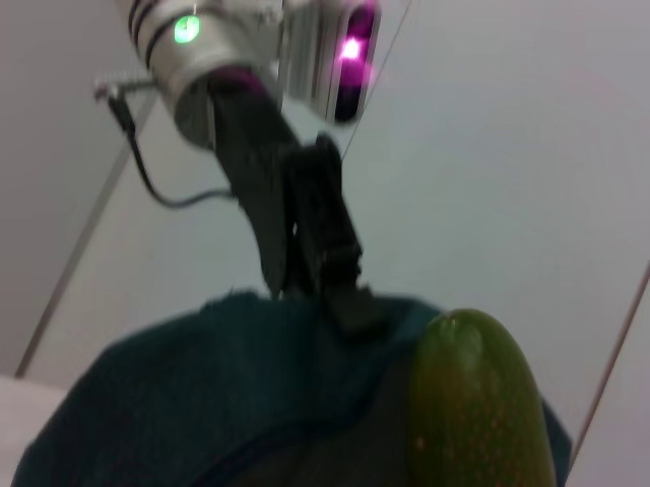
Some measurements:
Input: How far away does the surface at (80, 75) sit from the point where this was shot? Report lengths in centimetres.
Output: 114.7 cm
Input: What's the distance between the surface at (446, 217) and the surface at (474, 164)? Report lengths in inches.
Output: 2.0 in
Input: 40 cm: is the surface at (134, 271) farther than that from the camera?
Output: yes
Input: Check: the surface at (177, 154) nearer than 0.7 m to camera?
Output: no
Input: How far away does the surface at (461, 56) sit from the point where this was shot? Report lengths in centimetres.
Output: 56.6 cm
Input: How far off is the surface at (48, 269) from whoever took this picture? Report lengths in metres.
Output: 1.172 m
